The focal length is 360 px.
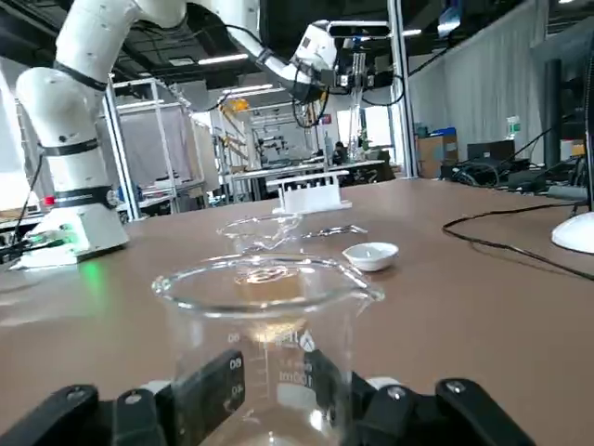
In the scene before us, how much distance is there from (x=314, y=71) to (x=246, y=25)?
15.8cm

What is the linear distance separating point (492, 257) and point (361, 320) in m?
0.215

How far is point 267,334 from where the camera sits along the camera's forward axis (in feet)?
0.383

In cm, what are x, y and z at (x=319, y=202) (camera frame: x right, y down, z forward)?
(5.8, -6.1, 97.7)

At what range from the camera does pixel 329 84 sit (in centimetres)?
68.8

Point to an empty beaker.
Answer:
(270,317)

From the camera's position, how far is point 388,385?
107mm

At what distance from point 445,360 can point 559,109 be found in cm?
109.1

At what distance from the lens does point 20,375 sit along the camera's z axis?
316mm

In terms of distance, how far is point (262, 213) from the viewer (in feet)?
3.601

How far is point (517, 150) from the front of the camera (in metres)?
1.179

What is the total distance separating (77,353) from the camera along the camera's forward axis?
34.1 cm

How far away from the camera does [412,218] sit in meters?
0.716

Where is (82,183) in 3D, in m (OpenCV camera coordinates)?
(-0.469, -0.089, 0.774)

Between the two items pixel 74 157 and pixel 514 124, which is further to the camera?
pixel 514 124

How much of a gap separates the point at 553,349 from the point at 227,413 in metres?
0.238

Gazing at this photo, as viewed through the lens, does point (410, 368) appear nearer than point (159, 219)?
Yes

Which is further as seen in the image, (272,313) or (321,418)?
(272,313)
